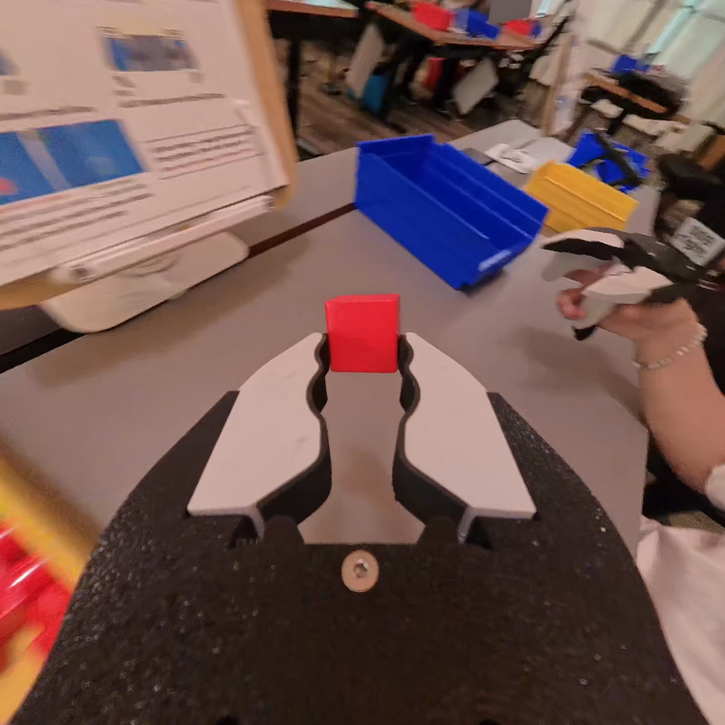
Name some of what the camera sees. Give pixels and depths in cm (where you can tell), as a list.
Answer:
- yellow wall (47, 529): 15.0 cm
- small red cube-shaped block (363, 333): 12.6 cm
- empty blue plastic bin (443, 204)

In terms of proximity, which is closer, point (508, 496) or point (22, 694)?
point (508, 496)

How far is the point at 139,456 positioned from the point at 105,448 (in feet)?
0.095

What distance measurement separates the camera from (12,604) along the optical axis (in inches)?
6.91

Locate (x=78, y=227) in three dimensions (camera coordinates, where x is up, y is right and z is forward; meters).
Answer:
(0.104, -0.217, 0.233)

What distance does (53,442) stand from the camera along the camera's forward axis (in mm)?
256

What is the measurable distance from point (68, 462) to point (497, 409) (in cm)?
33.2

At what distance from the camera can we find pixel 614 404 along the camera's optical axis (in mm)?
433

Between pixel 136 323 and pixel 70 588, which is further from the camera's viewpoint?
pixel 136 323

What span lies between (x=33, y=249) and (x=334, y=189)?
1.624 feet

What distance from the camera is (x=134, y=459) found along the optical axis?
263mm

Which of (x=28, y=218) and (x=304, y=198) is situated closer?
(x=28, y=218)

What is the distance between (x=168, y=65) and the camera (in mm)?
254

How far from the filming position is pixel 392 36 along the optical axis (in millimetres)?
2667

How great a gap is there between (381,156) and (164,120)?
38.5 centimetres

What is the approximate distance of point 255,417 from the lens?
8.3 centimetres

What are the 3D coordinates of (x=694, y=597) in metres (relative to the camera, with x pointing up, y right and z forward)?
(-0.222, 0.315, 0.288)

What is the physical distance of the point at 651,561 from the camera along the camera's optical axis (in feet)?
1.114
